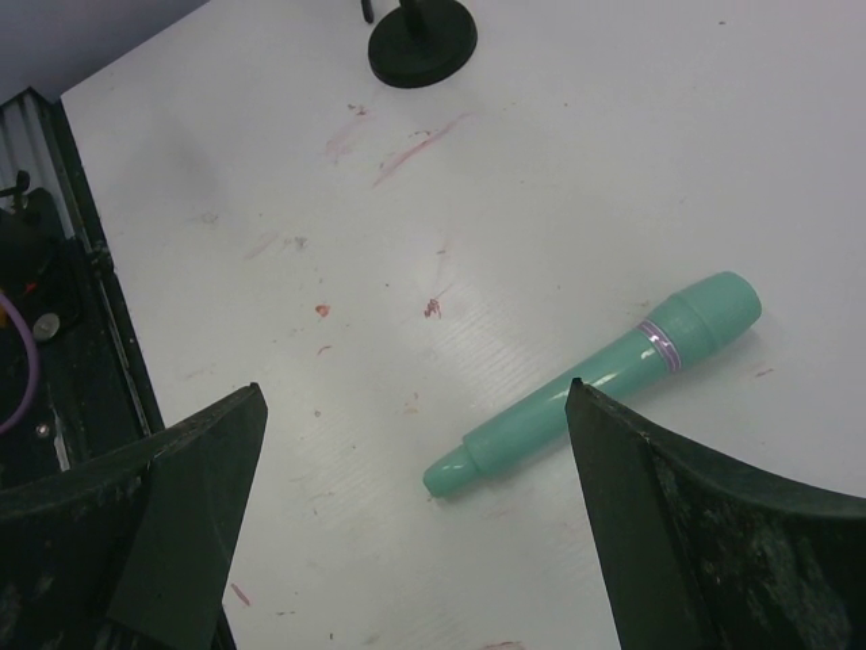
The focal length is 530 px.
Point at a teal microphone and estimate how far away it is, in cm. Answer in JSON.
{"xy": [713, 310], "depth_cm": 31.8}
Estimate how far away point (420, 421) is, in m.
0.38
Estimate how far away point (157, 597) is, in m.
0.09
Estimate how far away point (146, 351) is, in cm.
46.1
